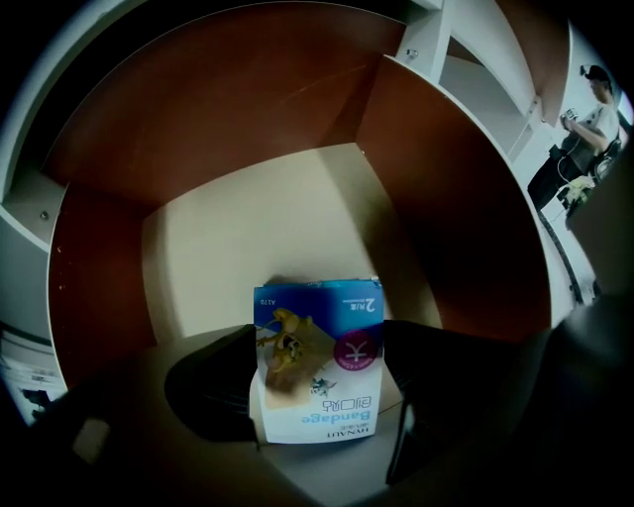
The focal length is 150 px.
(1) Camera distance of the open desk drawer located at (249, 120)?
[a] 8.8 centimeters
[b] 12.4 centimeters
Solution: [a] 8.8 centimeters
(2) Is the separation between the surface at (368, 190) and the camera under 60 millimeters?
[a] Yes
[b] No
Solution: [b] No
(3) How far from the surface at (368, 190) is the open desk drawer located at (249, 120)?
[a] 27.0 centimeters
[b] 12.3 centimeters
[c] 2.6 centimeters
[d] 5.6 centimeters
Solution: [b] 12.3 centimeters
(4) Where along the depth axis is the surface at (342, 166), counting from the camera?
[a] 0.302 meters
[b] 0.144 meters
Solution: [b] 0.144 meters
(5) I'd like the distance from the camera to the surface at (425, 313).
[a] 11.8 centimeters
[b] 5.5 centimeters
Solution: [a] 11.8 centimeters
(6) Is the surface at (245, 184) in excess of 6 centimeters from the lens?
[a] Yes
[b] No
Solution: [a] Yes
